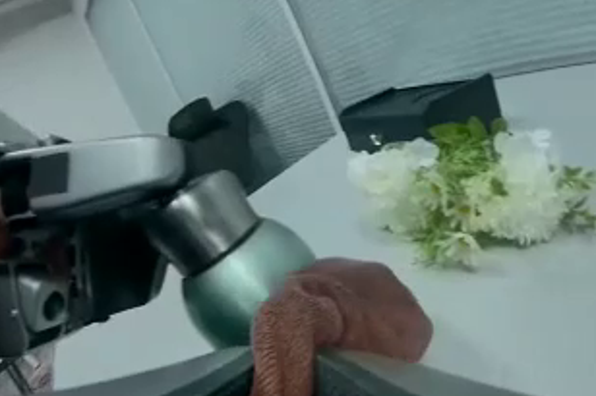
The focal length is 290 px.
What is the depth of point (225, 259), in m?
0.127
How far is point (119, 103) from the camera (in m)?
2.473
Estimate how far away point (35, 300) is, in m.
0.112
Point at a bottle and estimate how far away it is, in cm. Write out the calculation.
Position in the image: (231, 255)
Endpoints: (184, 296), (259, 217)
Size in pixels = √((259 - 184)² + (296 - 217)²) = 109 px
Actual size ≈ 5.2 cm
Distance = focal length × actual size / size in pixels = 290 × 5.2 / 109 = 13.8 cm
